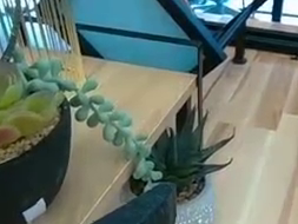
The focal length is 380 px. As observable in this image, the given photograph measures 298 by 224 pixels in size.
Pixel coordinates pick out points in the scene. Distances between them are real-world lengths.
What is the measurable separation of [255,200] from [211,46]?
186mm

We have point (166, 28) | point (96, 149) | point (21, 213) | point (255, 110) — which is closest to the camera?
point (21, 213)

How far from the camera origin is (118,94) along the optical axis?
0.35 metres

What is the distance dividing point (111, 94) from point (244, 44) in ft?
1.66

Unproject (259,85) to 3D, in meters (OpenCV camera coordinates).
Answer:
(0.199, -0.048, 0.666)

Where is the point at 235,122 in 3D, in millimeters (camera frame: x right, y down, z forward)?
(132, 15, 575)

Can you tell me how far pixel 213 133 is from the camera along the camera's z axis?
0.56 metres

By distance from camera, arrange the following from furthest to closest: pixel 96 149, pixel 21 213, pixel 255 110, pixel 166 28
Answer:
pixel 255 110 → pixel 166 28 → pixel 96 149 → pixel 21 213

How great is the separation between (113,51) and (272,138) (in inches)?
9.78

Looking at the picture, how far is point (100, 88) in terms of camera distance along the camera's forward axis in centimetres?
36.2

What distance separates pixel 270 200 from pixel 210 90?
0.913 feet

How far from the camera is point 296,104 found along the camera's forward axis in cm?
60.2

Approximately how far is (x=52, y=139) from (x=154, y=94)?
0.15m

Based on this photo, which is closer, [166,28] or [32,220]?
[32,220]

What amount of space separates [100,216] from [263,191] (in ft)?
0.86

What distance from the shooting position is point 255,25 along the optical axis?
2.859ft

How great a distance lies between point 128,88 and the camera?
358 millimetres

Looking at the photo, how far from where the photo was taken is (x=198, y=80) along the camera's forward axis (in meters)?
0.37

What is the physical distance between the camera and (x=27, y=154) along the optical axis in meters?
0.19

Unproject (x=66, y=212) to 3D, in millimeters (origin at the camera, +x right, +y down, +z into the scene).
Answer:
(-46, 59, 232)

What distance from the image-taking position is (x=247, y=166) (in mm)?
486

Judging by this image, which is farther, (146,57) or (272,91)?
(272,91)
